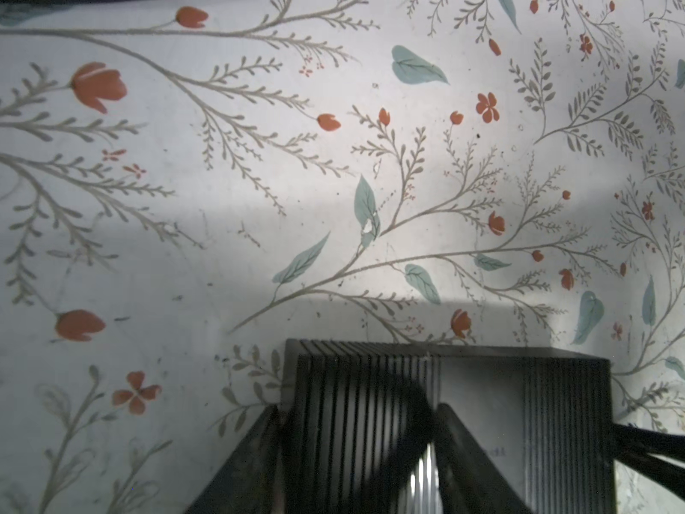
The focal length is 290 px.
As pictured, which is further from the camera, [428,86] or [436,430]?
[428,86]

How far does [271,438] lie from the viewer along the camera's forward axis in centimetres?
8.2

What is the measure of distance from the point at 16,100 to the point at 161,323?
0.257ft

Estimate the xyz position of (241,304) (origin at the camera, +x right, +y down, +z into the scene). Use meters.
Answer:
(-0.037, 0.016, 0.108)

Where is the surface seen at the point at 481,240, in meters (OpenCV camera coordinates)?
(0.071, -0.008, 0.143)

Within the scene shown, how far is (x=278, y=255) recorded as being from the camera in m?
0.11

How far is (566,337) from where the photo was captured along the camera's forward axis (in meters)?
0.15

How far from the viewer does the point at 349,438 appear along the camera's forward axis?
0.252ft

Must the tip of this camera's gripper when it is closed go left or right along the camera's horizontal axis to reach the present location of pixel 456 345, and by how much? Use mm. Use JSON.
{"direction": "right", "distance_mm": 48}

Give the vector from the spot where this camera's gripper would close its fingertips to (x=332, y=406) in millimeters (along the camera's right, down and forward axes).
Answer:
(-7, -8, -6)

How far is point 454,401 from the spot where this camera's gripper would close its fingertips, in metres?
0.04

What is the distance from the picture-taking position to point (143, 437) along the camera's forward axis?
9.5 cm

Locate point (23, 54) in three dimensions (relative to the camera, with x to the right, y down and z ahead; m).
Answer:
(-0.101, -0.061, 0.097)

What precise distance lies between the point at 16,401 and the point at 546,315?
0.701 feet

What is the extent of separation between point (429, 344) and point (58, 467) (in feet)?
0.42

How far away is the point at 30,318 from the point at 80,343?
15mm

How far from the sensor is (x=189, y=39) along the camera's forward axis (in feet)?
0.37

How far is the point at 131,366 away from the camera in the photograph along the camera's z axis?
0.317 ft

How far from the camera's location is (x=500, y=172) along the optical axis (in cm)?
15.1

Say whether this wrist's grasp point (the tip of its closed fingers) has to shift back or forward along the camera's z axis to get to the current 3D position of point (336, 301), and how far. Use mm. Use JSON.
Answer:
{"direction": "forward", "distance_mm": 24}

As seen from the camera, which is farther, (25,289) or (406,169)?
(406,169)

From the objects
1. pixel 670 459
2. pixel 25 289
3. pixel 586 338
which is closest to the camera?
pixel 25 289

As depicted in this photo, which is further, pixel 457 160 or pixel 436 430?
pixel 457 160

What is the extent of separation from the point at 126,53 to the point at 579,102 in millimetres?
241

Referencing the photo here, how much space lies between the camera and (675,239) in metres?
0.19

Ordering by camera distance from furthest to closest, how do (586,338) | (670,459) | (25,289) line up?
(586,338), (670,459), (25,289)

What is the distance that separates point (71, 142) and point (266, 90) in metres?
0.07
